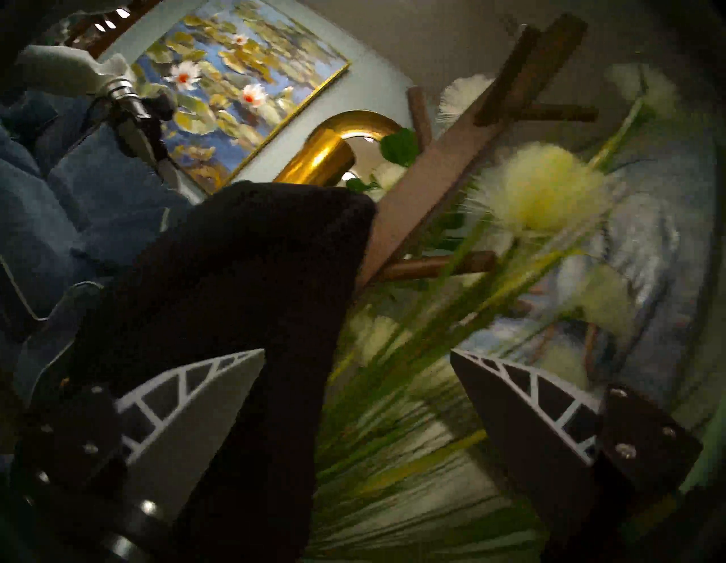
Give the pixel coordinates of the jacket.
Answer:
[236,295]

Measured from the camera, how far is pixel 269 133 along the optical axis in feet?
5.186

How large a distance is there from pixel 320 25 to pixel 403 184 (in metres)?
2.099

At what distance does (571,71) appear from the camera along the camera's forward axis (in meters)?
0.940

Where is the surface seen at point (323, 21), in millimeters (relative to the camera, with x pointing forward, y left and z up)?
(1625, 242, 1780)

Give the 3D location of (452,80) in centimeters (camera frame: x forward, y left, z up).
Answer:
(147.1, -55.3, 116.9)

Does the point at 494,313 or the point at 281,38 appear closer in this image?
the point at 494,313

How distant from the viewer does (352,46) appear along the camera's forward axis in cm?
165.5

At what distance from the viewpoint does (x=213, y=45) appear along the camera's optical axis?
152.1 centimetres

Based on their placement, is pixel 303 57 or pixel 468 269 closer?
pixel 468 269

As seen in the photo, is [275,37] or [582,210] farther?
[275,37]

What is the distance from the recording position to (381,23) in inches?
56.16

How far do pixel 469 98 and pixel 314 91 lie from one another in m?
1.428

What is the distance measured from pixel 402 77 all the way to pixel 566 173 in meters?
1.954

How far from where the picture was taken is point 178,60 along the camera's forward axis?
59.01 inches

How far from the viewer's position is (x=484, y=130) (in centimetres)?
33.8

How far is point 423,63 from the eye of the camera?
1505mm

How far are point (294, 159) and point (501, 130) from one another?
37.14 inches
